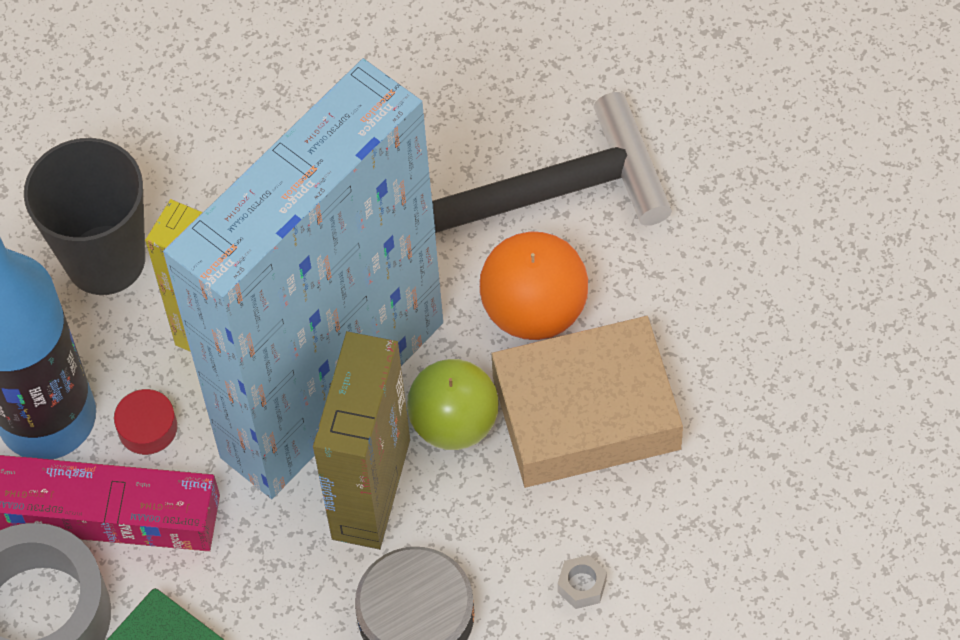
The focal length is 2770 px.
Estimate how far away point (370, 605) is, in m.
1.984
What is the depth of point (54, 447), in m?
2.068
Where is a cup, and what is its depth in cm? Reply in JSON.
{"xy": [87, 206], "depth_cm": 214.9}
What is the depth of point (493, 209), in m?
2.152
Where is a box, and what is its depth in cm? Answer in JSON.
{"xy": [362, 440], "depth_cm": 190.2}
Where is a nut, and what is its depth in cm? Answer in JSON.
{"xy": [585, 568], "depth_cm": 201.8}
